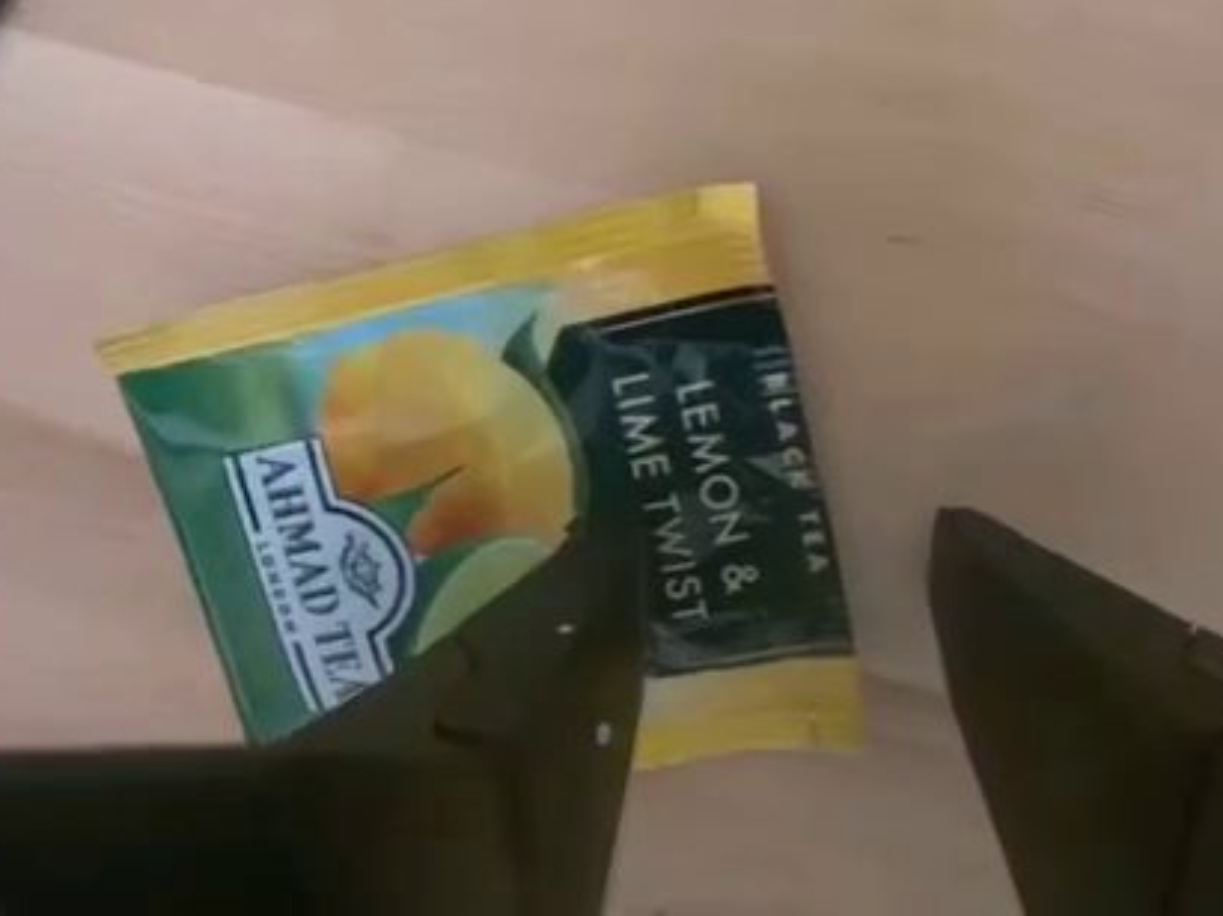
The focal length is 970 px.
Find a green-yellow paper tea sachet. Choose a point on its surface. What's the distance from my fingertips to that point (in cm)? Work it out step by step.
Where the fingertips would meet: pixel (806, 549), depth ≈ 10.9 cm
Green-yellow paper tea sachet: pixel (459, 400), depth ≈ 10.2 cm
Ahead = object depth - fingertip depth = 10.2 - 10.9 = -0.7 cm
Right of the fingertips ≈ -3.7 cm
Down from the fingertips ≈ -1.7 cm
Total distance = √(ahead² + right² + down²) = √((-0.7)² + (-3.7)² + (-1.7)²) = 4.1 cm
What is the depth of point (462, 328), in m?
0.10
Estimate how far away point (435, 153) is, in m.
0.10
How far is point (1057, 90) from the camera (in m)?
0.09
